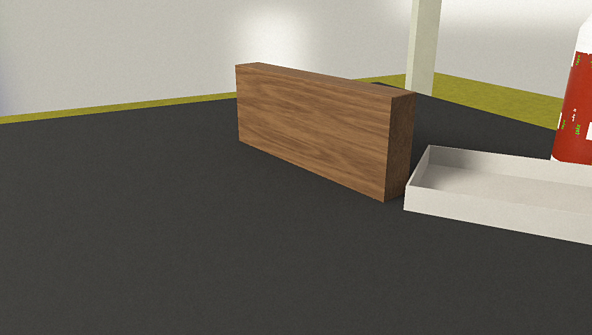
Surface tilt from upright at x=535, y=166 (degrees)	0
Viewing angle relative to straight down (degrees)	68
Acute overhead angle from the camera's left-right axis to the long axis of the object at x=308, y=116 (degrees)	50
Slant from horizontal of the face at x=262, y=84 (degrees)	90
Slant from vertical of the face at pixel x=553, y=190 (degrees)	90
